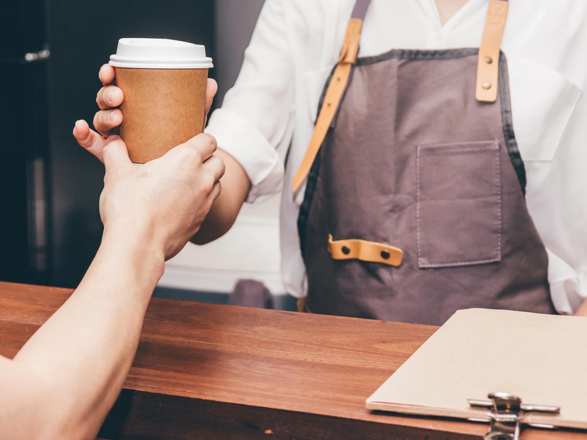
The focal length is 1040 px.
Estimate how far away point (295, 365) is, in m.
0.882
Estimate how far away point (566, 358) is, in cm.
85.0
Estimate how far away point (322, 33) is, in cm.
128.4
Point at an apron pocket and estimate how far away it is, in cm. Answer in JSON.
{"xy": [458, 203], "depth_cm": 120.1}
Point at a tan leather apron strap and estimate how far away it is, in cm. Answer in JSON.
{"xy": [332, 98], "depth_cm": 125.9}
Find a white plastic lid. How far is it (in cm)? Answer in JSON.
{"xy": [159, 54], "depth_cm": 91.4}
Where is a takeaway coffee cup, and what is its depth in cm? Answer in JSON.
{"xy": [160, 93], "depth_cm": 93.3}
